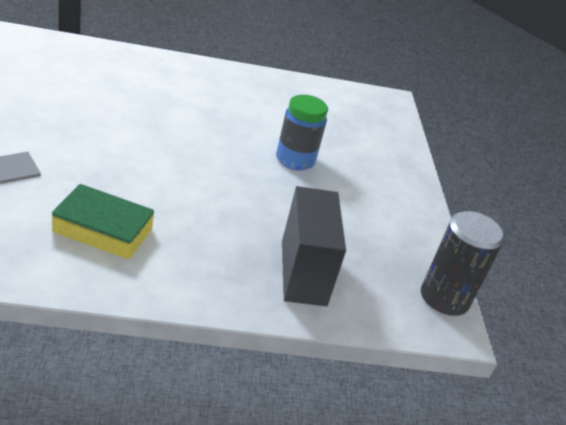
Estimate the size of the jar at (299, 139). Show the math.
Real span ≈ 11.0 cm
Endpoints: (292, 168), (311, 95)
Span in pixels = √((311 − 292)² + (168 − 95)²) = 75 px
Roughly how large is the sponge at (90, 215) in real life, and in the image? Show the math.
Real span ≈ 11.1 cm
Endpoints: (58, 204), (146, 236)
Span in pixels = √((146 − 58)² + (236 − 204)²) = 94 px
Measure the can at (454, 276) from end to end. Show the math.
Real span ≈ 13.2 cm
Endpoints: (437, 311), (485, 215)
Span in pixels = √((485 − 437)² + (311 − 215)²) = 107 px
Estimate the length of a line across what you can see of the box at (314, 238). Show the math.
Real span ≈ 14.1 cm
Endpoints: (306, 304), (320, 190)
Span in pixels = √((320 − 306)² + (304 − 190)²) = 115 px
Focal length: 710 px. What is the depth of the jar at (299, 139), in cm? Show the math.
Depth = focal length × real span / span in pixels = 710 × 11.0 / 75 = 104.1 cm
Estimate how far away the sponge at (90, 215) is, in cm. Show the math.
Depth = focal length × real span / span in pixels = 710 × 11.1 / 94 = 83.8 cm
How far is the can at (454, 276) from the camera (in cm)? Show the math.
Depth = focal length × real span / span in pixels = 710 × 13.2 / 107 = 87.6 cm
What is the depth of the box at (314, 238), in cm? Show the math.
Depth = focal length × real span / span in pixels = 710 × 14.1 / 115 = 87.1 cm
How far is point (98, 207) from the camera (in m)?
0.864
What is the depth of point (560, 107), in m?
3.402
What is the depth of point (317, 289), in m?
0.835
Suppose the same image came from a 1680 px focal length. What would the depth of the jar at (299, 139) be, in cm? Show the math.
Depth = focal length × real span / span in pixels = 1680 × 11.0 / 75 = 246.4 cm
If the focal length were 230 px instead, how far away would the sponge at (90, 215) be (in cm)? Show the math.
Depth = focal length × real span / span in pixels = 230 × 11.1 / 94 = 27.2 cm
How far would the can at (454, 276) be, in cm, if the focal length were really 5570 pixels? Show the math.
Depth = focal length × real span / span in pixels = 5570 × 13.2 / 107 = 687.1 cm
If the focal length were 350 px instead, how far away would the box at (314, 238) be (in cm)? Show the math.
Depth = focal length × real span / span in pixels = 350 × 14.1 / 115 = 42.9 cm
